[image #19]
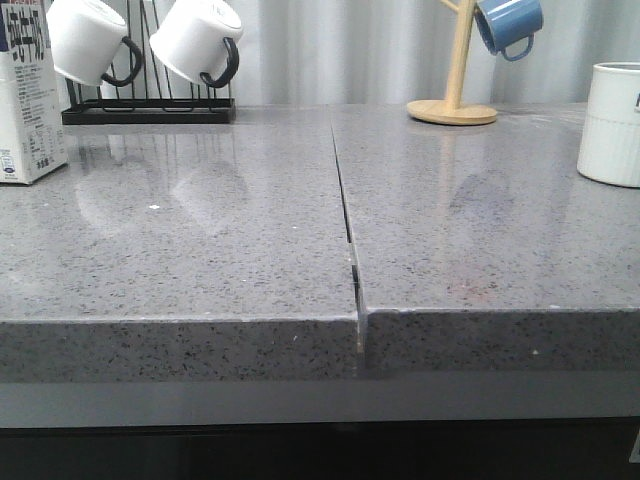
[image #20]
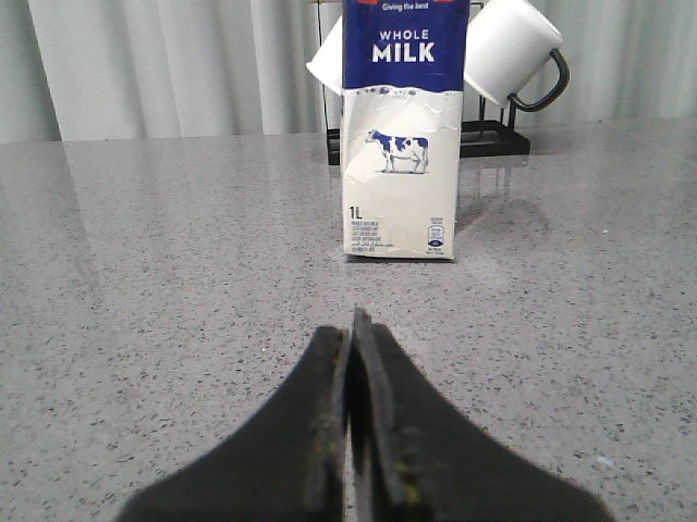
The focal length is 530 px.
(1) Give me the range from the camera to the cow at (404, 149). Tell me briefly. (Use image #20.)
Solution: Around 32.5 cm.
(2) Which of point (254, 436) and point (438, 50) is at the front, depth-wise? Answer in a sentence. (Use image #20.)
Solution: Point (254, 436) is in front.
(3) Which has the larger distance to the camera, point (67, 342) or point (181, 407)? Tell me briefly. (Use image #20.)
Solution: Looks like point (67, 342).
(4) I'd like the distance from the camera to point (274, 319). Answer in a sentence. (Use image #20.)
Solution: It's about 29.7 cm away.
